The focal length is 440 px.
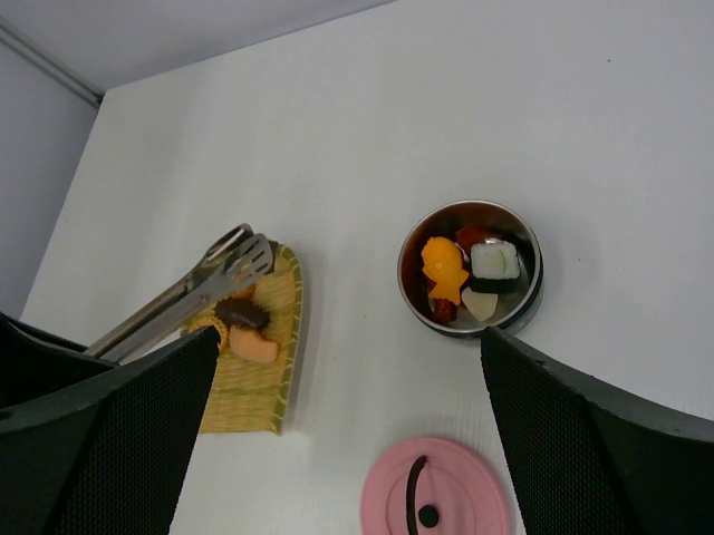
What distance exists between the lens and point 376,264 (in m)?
0.473

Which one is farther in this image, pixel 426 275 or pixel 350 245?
pixel 350 245

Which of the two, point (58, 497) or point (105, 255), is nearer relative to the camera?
point (58, 497)

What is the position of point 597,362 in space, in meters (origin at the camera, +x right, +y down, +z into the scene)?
(0.196, 0.075, 0.352)

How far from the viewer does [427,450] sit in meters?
0.371

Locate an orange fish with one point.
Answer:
(443, 268)

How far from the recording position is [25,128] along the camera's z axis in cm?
81.6

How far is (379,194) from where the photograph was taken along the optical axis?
50.3 centimetres

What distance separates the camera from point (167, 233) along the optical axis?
64.4cm

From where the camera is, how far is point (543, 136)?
0.440 metres

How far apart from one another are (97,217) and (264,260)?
50.3cm

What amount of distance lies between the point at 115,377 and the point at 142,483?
0.024 metres

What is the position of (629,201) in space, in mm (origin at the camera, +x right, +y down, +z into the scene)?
(242, -62, 384)

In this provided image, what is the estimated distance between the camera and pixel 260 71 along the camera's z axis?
68.1 cm

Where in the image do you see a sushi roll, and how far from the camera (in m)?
(495,263), 0.381 m

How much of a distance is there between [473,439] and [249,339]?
0.837 feet

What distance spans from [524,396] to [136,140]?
2.735 ft

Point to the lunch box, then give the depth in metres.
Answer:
(470,268), 0.399 metres

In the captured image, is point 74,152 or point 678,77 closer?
point 678,77

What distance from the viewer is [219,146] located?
662mm
